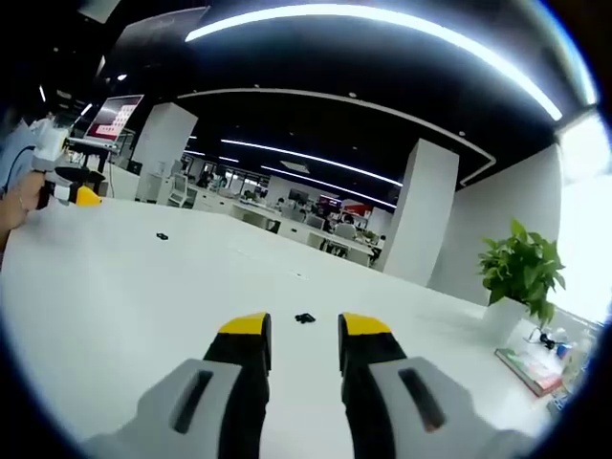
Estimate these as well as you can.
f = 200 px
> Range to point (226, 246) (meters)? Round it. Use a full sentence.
The z-distance from the camera to point (226, 246) is 0.53m.
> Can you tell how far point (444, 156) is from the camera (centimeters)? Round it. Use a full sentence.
The camera is separated from point (444, 156) by 226cm.
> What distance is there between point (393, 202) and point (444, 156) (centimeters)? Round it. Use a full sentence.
distance from point (393, 202) to point (444, 156) is roughly 187cm
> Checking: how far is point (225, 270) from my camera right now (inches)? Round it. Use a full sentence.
The distance between the lens and point (225, 270) is 15in.
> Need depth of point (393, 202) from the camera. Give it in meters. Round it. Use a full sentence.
Measured from the camera, point (393, 202) is 4.07m away.
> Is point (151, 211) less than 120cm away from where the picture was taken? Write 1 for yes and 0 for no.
1
